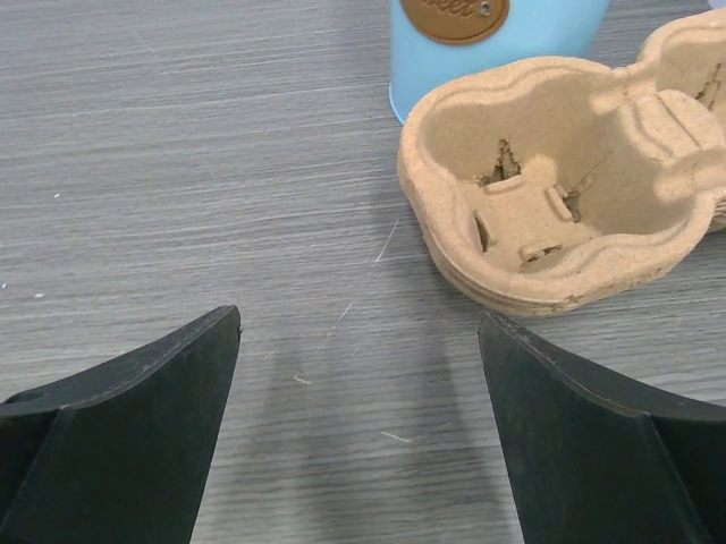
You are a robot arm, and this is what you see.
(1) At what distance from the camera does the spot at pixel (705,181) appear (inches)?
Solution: 6.7 inches
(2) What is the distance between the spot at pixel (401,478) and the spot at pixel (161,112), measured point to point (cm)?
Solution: 25.3 centimetres
